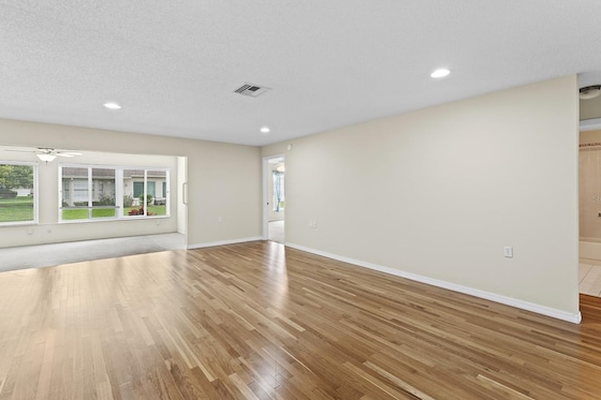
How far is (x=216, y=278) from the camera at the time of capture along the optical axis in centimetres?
397

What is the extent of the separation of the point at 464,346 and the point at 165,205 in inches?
336

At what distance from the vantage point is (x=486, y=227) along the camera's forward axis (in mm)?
3348

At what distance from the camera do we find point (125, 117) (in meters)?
4.05

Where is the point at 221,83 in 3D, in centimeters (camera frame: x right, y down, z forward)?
(-85, -125, 281)

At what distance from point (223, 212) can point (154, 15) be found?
16.7 ft

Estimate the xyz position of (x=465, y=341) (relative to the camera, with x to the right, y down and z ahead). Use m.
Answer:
(1.40, 1.21, 2.39)

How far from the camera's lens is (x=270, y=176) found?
10.8 metres

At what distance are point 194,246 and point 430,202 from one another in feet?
15.8

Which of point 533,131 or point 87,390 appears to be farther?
point 533,131

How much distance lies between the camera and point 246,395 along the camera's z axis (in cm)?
170

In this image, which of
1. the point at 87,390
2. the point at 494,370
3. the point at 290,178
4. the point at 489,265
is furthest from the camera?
the point at 290,178

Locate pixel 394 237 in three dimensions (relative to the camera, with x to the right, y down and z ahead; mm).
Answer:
(1438, 579, 4244)

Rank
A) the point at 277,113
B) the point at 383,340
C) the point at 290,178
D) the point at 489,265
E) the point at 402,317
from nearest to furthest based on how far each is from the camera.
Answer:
the point at 383,340 → the point at 402,317 → the point at 489,265 → the point at 277,113 → the point at 290,178

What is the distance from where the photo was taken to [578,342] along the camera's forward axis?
2.41 m

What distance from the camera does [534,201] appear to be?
3.01 metres

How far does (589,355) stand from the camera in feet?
7.30

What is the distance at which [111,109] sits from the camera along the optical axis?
3650mm

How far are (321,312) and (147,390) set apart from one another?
170 cm

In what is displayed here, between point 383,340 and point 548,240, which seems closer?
point 383,340

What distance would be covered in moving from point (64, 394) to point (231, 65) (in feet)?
8.97

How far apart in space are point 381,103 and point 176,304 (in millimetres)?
3585

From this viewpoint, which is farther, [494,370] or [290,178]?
[290,178]
